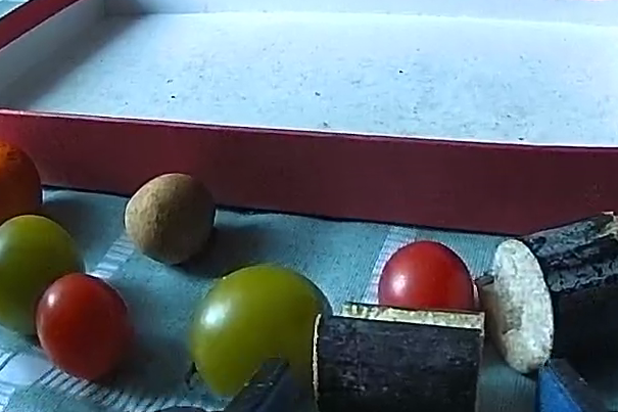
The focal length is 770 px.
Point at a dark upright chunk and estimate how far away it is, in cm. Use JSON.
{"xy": [399, 387], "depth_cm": 14.8}
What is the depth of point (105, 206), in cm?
24.8
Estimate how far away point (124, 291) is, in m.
0.21
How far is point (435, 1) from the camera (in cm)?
37.9
